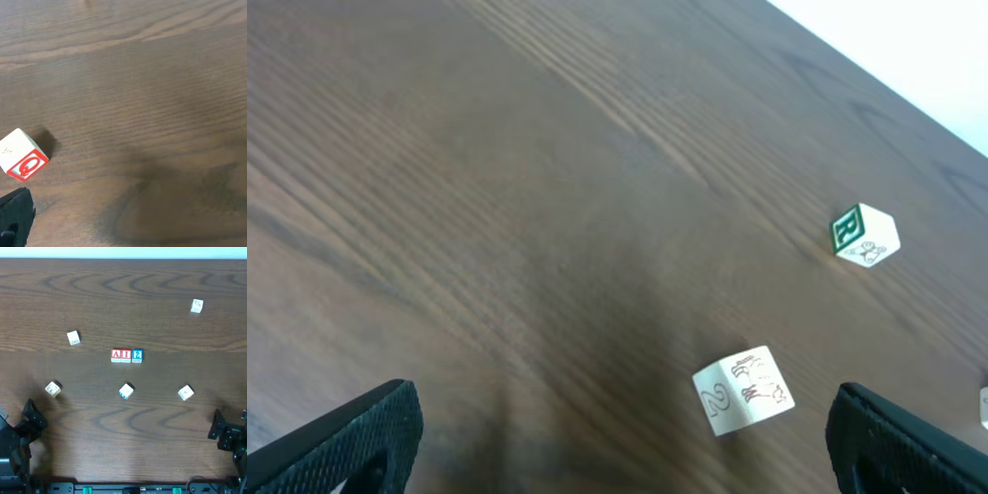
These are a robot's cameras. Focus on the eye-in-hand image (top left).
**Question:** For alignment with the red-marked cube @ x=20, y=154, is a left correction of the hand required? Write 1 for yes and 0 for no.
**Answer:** 1

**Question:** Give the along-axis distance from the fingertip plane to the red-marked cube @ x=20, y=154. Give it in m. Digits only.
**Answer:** 0.088

